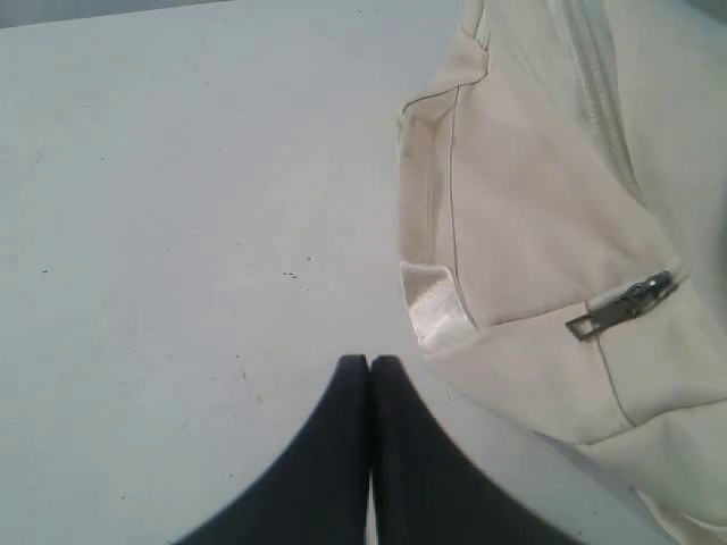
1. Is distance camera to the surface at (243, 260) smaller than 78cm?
Yes
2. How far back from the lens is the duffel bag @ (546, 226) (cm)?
26.1cm
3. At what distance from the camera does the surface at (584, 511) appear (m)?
0.226m
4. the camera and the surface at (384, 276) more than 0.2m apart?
Yes
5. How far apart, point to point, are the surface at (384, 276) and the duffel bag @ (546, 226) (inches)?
4.1in
